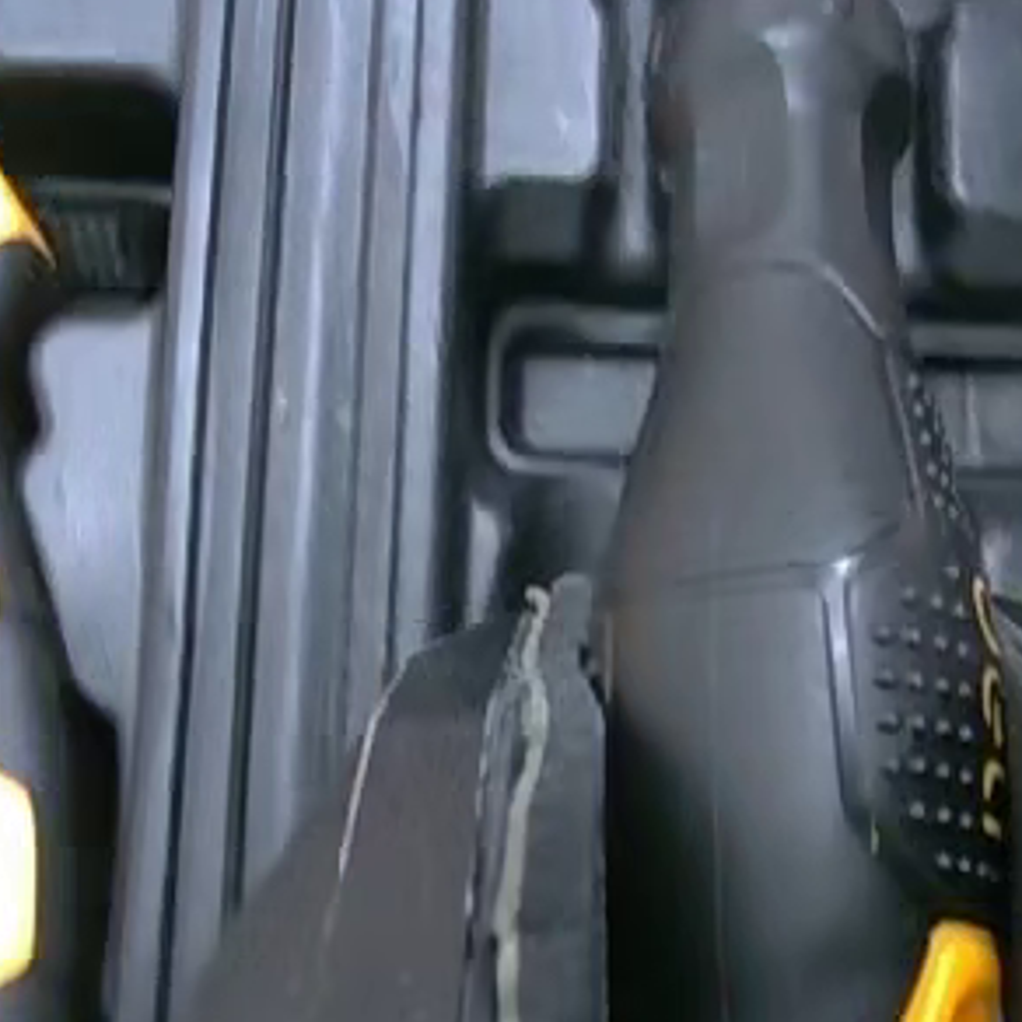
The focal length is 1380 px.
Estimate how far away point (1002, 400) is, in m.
0.151
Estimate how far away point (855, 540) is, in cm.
8.3
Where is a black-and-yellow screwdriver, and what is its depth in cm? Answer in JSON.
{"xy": [778, 600], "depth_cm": 8.2}
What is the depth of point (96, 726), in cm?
12.1
